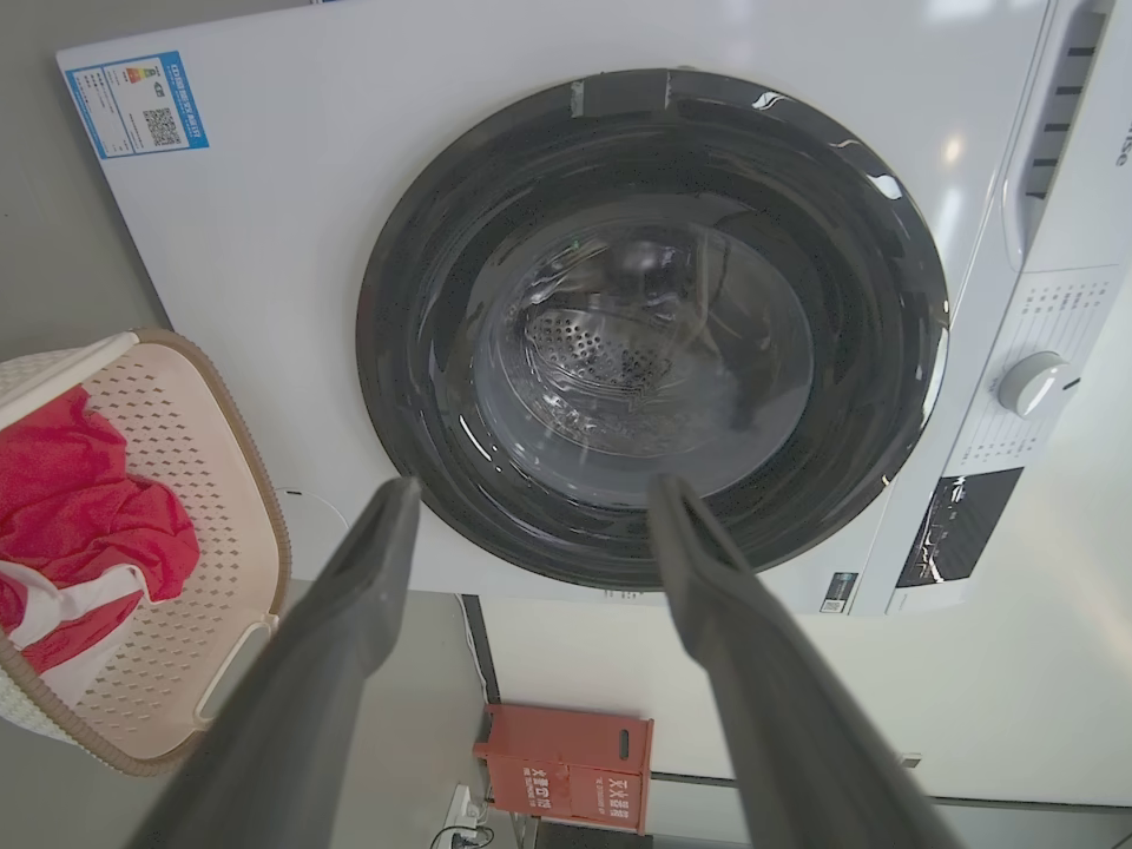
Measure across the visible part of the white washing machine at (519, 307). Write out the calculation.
Physical size ≈ 89.3 cm
Opposite edges: (165, 307), (1107, 307)
Apparent size = 1107 - 165 = 942 px
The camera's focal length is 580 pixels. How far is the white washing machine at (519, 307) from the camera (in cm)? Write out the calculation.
Depth = focal length · physical size / apparent size = 580 · 89.3 / 942 = 55.0 cm
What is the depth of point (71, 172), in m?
0.515
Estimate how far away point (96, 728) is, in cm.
45.1
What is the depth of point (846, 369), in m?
0.494
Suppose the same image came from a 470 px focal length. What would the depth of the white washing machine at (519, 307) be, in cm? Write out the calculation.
Depth = focal length · physical size / apparent size = 470 · 89.3 / 942 = 44.6 cm
